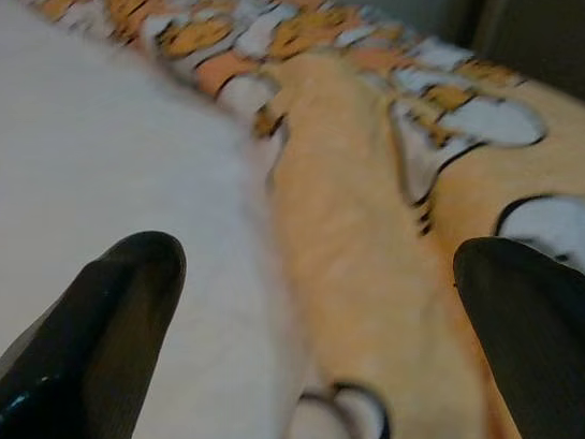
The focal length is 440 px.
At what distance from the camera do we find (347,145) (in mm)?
384

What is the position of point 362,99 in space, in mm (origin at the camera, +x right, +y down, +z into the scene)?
(70, -120, 438)

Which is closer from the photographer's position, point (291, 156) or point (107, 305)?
point (107, 305)

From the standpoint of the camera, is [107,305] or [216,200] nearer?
[107,305]

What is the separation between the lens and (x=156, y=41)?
0.653 metres

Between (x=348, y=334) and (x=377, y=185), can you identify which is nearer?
(x=348, y=334)

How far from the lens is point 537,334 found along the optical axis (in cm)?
7.4

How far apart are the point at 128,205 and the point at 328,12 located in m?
0.744

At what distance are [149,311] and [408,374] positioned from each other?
0.619 feet

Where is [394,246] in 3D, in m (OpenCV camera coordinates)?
(0.073, 0.019, 0.315)

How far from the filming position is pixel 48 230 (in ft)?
1.220

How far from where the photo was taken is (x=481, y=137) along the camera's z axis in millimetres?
528

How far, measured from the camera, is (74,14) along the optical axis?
816mm

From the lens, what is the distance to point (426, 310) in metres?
0.278

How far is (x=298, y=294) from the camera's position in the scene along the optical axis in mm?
289

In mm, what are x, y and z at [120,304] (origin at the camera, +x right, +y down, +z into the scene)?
(-27, 13, 69)

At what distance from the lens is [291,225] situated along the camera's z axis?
332mm

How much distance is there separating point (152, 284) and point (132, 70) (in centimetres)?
67.4

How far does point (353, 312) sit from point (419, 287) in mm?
59

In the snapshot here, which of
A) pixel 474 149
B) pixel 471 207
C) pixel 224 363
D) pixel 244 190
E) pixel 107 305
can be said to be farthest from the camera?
pixel 244 190

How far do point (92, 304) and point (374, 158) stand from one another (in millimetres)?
341

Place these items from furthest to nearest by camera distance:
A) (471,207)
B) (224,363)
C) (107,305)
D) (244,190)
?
(244,190)
(471,207)
(224,363)
(107,305)

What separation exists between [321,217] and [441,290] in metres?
0.097
